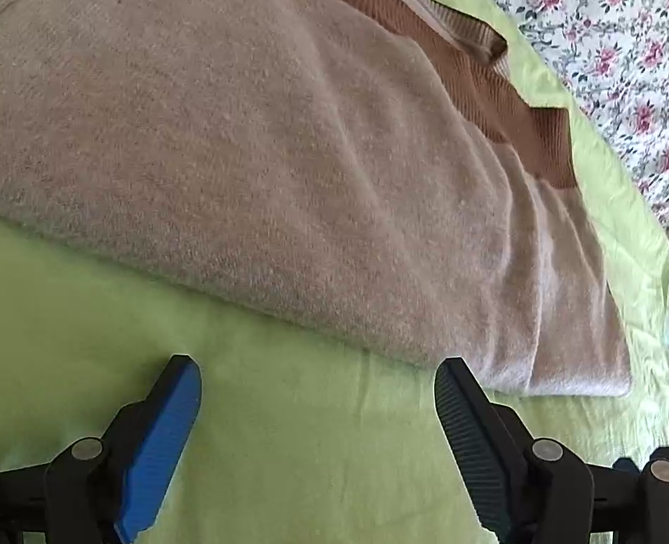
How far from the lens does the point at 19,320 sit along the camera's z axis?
0.085 m

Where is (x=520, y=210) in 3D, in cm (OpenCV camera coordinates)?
(11.9, -3.8, 25.5)

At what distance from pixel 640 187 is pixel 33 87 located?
86.9 cm

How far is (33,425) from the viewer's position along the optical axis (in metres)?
0.080

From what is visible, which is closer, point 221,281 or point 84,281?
point 84,281

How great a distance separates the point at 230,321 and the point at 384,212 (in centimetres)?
7.9

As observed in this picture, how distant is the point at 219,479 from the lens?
102mm

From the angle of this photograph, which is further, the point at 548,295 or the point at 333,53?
the point at 548,295

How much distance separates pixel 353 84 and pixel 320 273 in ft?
0.302

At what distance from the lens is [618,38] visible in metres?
0.443

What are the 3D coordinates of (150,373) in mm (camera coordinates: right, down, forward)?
(-49, 28, 106)

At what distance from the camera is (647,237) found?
65.0 cm

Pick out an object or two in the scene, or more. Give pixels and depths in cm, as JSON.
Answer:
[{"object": "folded beige sweater", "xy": [257, 144], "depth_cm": 14.1}]

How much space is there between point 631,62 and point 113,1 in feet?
2.180

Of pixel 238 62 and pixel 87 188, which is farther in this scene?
pixel 238 62

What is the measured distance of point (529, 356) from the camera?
227 mm

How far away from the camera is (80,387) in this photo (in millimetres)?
92

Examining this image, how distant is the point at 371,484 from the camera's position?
136mm
